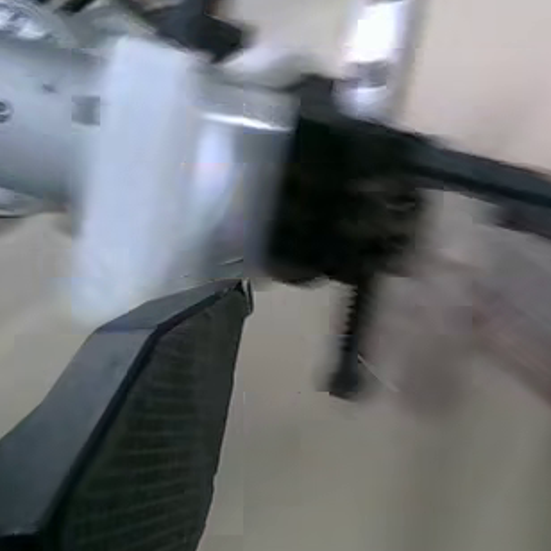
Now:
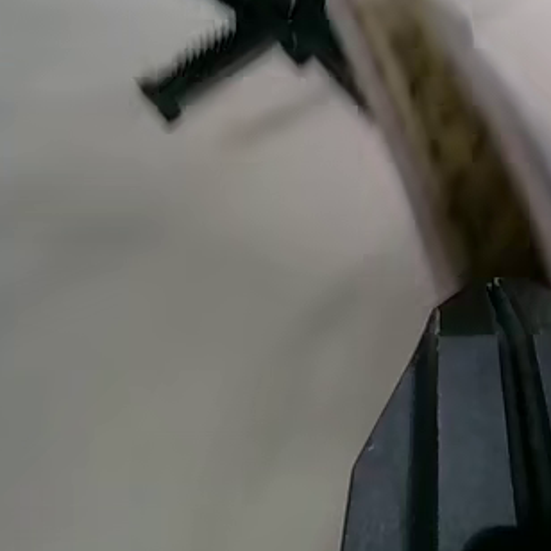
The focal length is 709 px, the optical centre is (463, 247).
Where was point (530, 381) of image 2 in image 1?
on the gripper
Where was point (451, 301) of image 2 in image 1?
on the gripper
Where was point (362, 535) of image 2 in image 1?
on the gripper
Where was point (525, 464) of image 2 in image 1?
on the gripper
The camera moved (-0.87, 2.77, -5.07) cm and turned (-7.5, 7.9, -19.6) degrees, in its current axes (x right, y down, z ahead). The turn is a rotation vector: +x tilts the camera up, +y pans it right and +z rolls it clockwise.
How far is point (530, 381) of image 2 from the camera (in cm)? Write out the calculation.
Same point in image 1: it moves with the camera, so can't triangulate
Depth ~ 6.9 cm
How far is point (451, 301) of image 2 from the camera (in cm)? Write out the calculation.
Same point in image 1: it moves with the camera, so can't triangulate
Depth ~ 8.3 cm
